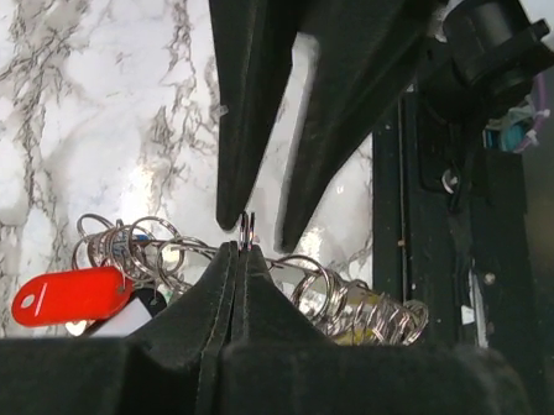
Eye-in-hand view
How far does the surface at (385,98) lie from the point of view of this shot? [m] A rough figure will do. roughly 0.16 m
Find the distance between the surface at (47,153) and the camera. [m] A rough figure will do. roughly 0.42 m
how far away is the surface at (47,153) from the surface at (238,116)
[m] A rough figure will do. roughly 0.35 m
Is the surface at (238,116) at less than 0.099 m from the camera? no
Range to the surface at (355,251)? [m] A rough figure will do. roughly 0.45 m
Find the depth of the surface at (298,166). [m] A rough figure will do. roughly 0.13 m
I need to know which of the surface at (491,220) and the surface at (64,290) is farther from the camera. the surface at (491,220)
